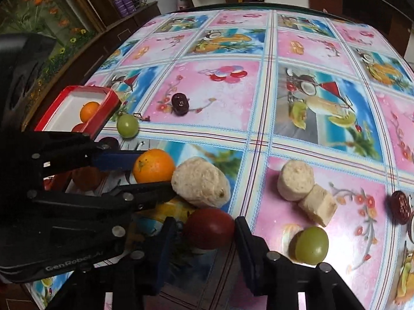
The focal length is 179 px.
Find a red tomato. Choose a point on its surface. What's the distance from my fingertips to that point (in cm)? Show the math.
Where the fingertips would meet: pixel (205, 226), depth ~ 12.9 cm
Red tomato: pixel (208, 228), depth ~ 10.4 cm
Forward = object depth - fingertip depth = 10.4 - 12.9 = -2.5 cm
Right of the fingertips ~ 0.2 cm
Down from the fingertips ~ -0.6 cm
Distance = sqrt(forward**2 + right**2 + down**2) = sqrt((-2.5)**2 + 0.2**2 + (-0.6)**2) = 2.6 cm
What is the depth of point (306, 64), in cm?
17.5
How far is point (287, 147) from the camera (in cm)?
13.9
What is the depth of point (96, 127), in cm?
20.1
